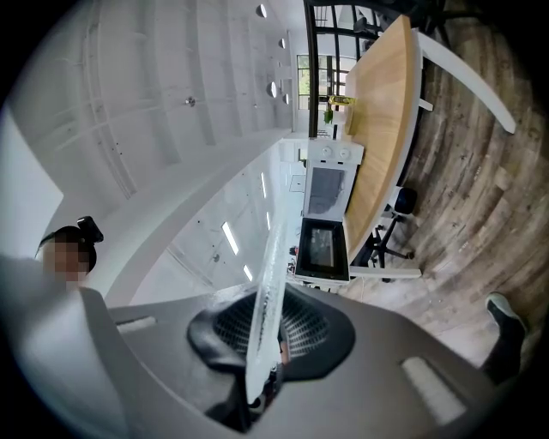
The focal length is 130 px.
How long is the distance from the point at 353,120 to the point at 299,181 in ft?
15.568

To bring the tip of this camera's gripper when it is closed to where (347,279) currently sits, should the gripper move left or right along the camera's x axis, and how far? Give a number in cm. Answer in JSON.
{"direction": "right", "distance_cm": 30.8}

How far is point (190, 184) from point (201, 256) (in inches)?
86.31

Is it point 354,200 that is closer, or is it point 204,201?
point 354,200

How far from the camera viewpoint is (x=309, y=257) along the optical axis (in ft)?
1.836

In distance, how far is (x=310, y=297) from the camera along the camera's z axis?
0.243 feet

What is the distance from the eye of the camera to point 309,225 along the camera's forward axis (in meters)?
0.704

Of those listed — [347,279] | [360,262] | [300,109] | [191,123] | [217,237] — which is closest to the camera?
[347,279]

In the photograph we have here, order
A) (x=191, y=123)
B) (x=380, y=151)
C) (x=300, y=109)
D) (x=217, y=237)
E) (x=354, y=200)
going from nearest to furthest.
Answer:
1. (x=380, y=151)
2. (x=354, y=200)
3. (x=191, y=123)
4. (x=217, y=237)
5. (x=300, y=109)

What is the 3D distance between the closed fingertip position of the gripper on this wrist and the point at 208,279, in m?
3.812

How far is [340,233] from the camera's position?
0.642 meters

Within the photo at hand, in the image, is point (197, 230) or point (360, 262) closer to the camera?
point (360, 262)

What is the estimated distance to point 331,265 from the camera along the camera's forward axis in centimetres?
52.3

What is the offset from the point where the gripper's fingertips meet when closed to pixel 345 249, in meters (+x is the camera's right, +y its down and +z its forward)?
(0.344, 0.099, 0.459)

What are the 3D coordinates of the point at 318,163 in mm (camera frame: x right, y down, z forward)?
(199, -251, 546)

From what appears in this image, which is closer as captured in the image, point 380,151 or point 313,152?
point 380,151

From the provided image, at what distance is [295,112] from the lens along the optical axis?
4640 mm

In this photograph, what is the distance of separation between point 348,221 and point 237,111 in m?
3.533

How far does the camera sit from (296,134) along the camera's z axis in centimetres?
504.7

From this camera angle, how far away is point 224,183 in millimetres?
1714

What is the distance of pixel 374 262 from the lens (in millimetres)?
1320

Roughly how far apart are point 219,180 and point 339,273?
1.690 meters

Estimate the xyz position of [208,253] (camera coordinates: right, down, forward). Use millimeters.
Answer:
(-1753, 918, 3084)

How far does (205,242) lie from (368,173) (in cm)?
344.3

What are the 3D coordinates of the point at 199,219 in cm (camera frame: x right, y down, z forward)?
(-180.3, 1.9, 281.4)

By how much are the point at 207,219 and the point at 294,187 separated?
11.206 feet

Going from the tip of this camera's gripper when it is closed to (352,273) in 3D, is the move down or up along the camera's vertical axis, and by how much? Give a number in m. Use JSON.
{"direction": "down", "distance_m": 0.294}
